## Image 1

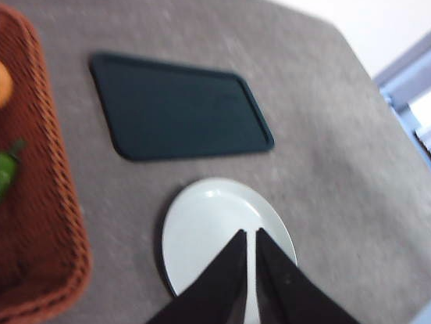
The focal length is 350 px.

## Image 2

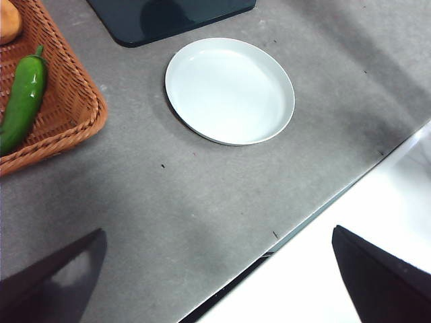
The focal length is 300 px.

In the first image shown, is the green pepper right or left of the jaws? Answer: left
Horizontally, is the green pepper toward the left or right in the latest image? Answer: left
